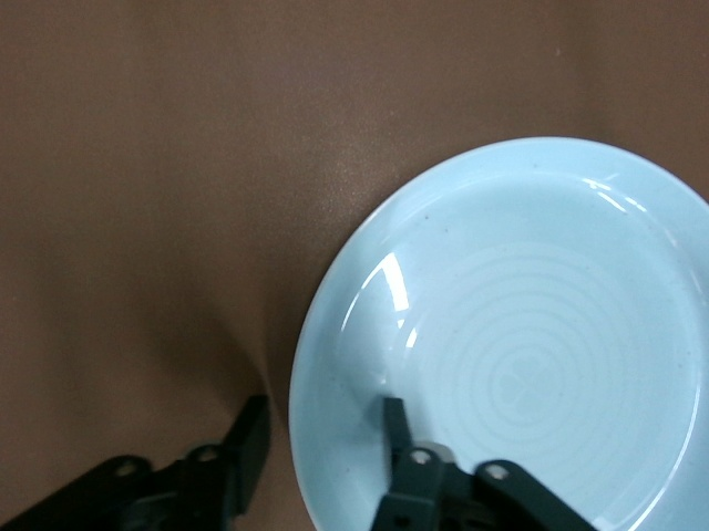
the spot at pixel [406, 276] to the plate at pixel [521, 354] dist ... 2.2 inches
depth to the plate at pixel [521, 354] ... 6.6 inches
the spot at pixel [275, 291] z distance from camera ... 6.1 inches
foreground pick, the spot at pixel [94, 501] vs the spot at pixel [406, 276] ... the spot at pixel [94, 501]
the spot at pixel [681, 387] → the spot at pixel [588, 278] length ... 2.5 inches
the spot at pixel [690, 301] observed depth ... 7.0 inches
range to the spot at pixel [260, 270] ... 6.1 inches
